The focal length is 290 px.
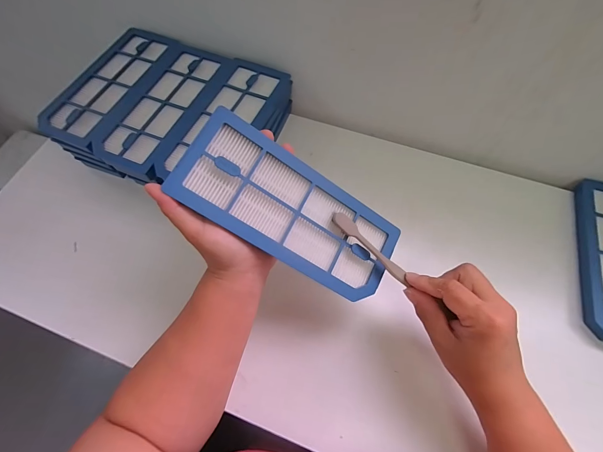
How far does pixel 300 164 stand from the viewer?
26.7 cm

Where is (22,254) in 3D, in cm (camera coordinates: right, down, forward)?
(-40.3, 4.2, 42.6)

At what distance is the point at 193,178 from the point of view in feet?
0.772

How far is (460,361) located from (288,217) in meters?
0.184

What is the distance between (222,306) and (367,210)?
0.161 meters

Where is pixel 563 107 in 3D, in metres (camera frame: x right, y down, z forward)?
(0.289, -0.131, 0.326)

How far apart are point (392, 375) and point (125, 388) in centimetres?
25.8

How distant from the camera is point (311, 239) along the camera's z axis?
0.268 meters

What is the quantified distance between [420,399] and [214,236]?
0.267 metres

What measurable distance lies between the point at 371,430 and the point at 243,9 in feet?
4.286

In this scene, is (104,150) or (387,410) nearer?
(387,410)

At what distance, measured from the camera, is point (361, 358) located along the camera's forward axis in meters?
0.320

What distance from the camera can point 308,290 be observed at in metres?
0.341

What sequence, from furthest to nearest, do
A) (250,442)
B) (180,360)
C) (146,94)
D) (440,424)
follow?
1. (146,94)
2. (250,442)
3. (440,424)
4. (180,360)

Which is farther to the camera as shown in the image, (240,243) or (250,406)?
(250,406)

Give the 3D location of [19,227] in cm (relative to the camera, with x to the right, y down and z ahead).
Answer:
(-40.5, 0.2, 42.3)

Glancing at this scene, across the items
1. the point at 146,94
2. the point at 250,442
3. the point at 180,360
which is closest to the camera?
the point at 180,360

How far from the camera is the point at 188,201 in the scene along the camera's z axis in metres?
0.230

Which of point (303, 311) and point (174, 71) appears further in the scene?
point (174, 71)

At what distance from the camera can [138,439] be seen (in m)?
0.235

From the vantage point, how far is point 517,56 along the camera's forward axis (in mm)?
301

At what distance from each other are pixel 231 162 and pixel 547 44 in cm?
32.4

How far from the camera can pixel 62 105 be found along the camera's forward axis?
379 millimetres
